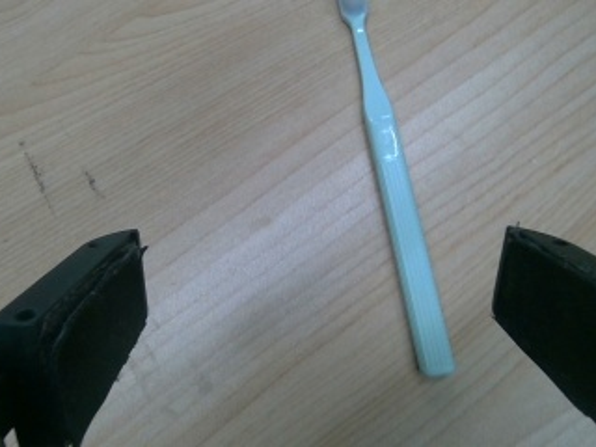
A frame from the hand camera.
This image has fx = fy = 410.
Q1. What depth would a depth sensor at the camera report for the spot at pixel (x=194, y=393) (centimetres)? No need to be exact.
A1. From where the picture was taken, the spot at pixel (x=194, y=393) is about 15cm away.

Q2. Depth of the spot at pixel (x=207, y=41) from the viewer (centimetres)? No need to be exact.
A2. From where the picture was taken, the spot at pixel (x=207, y=41) is about 19cm away.

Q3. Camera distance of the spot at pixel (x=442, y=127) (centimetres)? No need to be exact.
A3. The range from the camera to the spot at pixel (x=442, y=127) is 18cm.

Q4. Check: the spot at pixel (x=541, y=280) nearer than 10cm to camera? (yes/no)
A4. Yes.

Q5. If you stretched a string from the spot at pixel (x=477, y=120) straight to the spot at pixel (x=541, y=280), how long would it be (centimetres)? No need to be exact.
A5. Measured point to point, the spot at pixel (x=477, y=120) and the spot at pixel (x=541, y=280) are 11cm apart.

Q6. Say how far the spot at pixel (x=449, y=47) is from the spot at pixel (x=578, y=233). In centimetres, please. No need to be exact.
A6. Measured in 3D, the distance from the spot at pixel (x=449, y=47) to the spot at pixel (x=578, y=233) is 10cm.

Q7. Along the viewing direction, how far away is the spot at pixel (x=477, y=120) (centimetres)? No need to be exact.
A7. Relative to the camera, the spot at pixel (x=477, y=120) sits at a depth of 18cm.

